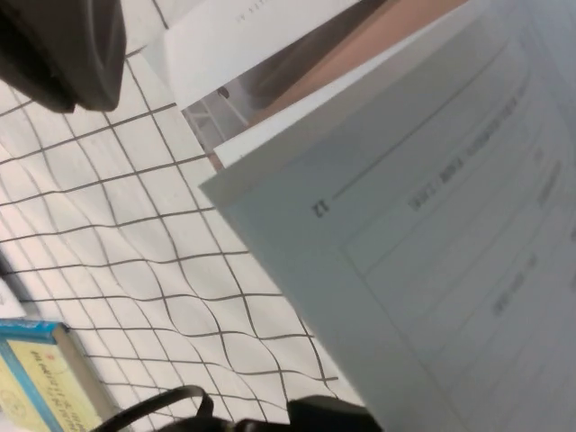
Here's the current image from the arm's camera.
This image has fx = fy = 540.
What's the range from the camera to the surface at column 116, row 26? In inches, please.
4.3
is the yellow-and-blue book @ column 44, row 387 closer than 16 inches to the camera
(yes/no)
no
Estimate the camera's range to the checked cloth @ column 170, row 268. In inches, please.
19.7
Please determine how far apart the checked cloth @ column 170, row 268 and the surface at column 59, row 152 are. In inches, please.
5.5
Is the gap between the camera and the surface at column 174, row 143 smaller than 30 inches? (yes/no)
yes
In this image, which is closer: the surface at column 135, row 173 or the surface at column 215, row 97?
surface at column 215, row 97
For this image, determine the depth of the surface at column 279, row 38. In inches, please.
12.6
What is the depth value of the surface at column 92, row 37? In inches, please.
3.6
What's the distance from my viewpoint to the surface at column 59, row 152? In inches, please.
18.8
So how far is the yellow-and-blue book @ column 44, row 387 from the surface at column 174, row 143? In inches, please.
19.6
